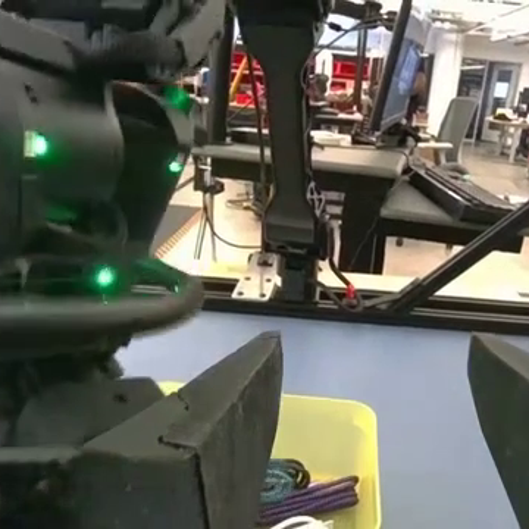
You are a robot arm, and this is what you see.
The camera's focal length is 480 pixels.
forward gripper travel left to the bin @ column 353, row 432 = 21.3 cm.
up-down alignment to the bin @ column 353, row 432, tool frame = Down by 19.5 cm.
